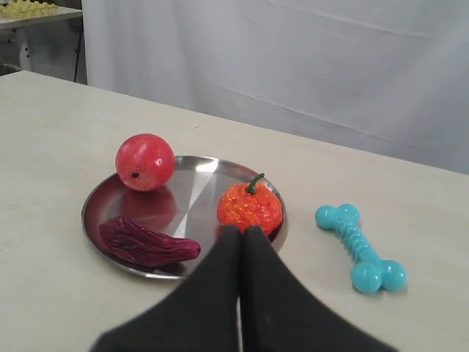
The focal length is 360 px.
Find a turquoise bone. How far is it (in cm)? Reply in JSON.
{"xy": [360, 247], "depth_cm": 41.6}
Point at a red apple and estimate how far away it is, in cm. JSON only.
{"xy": [145, 161], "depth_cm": 48.2}
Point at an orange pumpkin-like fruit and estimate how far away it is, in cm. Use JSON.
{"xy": [250, 207], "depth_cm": 43.0}
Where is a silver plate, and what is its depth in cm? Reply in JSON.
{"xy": [193, 194], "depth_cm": 52.4}
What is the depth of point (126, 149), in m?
0.489
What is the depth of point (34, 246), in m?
0.425
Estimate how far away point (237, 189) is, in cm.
45.4
